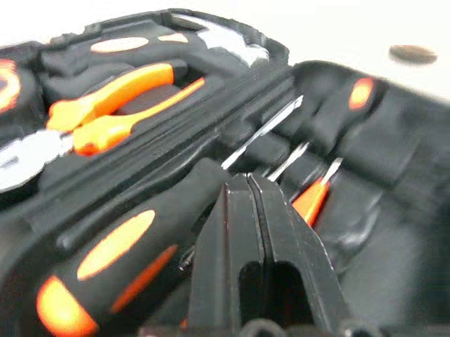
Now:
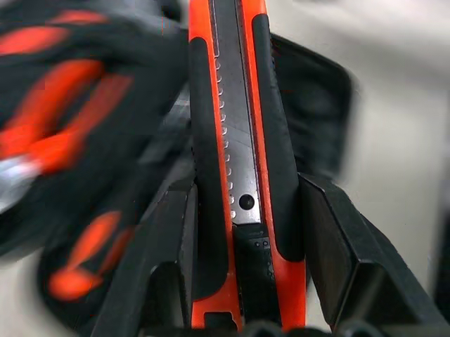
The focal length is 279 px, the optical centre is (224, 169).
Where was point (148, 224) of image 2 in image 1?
on the gripper
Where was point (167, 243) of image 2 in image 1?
on the gripper
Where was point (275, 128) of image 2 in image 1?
moved
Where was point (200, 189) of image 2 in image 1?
on the gripper
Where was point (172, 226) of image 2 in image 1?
on the gripper
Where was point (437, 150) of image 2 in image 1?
out of view
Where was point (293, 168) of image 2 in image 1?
on the gripper
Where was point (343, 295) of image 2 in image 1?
on the gripper
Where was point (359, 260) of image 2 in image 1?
on the gripper
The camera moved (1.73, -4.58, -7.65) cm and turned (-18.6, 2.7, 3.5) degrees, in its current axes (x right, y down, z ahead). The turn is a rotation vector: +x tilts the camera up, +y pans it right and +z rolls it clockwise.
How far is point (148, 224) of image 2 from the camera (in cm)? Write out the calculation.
In image 1: it moves with the camera, so can't triangulate
Depth by eye ≈ 6.6 cm
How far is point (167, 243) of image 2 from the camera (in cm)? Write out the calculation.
In image 1: it moves with the camera, so can't triangulate
Depth by eye ≈ 6.1 cm
